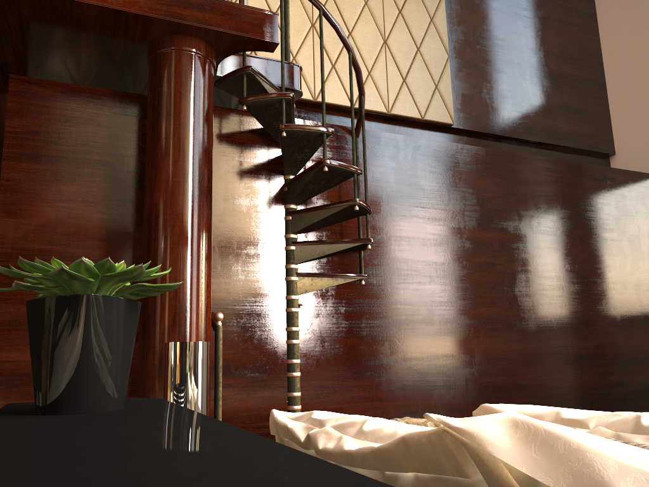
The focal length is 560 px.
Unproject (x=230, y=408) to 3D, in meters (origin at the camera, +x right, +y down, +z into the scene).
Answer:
(-0.46, 0.81, 2.77)

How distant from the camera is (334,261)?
3160 millimetres

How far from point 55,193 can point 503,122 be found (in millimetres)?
3553

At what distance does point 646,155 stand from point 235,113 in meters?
3.82

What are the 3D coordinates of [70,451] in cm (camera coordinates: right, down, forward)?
(-18, 15, 41)

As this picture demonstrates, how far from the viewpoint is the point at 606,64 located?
17.7 ft

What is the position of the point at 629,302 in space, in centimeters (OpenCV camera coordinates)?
(221, 43, 408)

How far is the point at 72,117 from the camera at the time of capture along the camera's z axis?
2724 millimetres

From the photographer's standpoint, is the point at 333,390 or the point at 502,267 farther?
the point at 502,267

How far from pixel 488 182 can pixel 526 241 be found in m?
0.48

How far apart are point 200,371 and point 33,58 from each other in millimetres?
2335

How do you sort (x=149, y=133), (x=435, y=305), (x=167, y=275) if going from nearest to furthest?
(x=167, y=275), (x=149, y=133), (x=435, y=305)

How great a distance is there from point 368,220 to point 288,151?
571 millimetres

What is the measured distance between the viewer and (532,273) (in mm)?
3748

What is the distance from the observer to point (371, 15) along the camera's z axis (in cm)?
432

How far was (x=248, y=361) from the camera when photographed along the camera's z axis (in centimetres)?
285

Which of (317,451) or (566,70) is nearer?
(317,451)

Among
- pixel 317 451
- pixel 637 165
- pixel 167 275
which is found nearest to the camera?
pixel 317 451

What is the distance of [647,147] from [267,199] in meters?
3.73

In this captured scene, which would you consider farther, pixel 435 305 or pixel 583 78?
pixel 583 78

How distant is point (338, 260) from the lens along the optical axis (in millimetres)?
3174

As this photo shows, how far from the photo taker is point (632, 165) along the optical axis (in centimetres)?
507

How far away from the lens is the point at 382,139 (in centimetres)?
345
